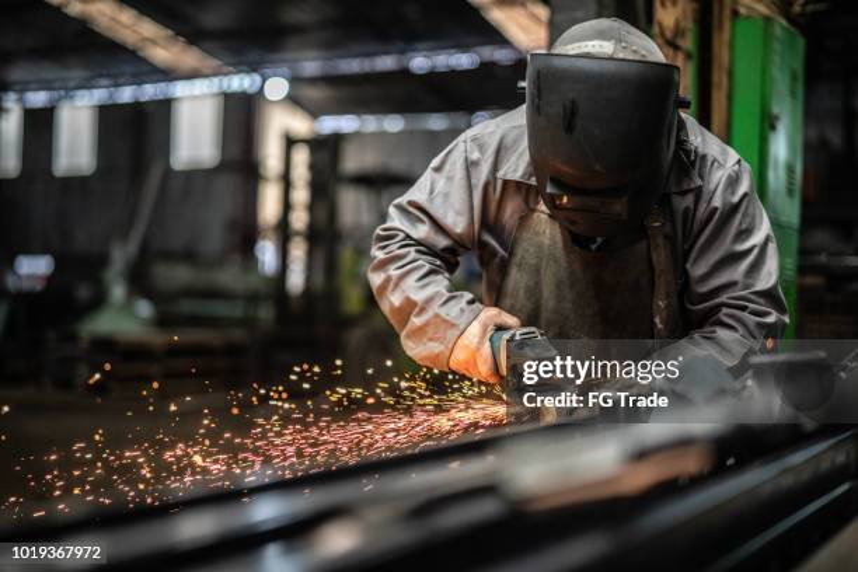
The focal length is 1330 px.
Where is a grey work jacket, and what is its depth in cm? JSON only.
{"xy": [506, 191], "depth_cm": 237.0}
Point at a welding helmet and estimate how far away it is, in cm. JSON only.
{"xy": [602, 131], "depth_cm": 196.6}
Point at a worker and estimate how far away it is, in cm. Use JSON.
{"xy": [582, 220], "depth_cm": 211.9}
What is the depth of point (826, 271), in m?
2.910
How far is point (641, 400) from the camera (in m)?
1.967
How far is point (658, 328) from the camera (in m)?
2.248
